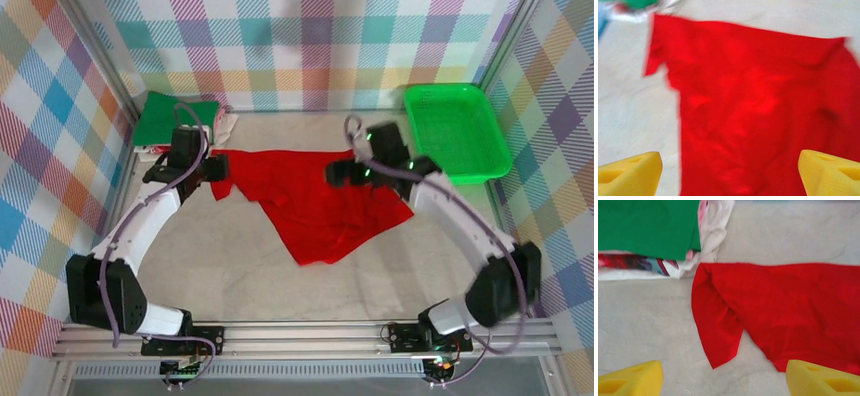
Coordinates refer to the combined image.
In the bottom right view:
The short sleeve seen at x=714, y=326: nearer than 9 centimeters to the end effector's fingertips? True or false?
False
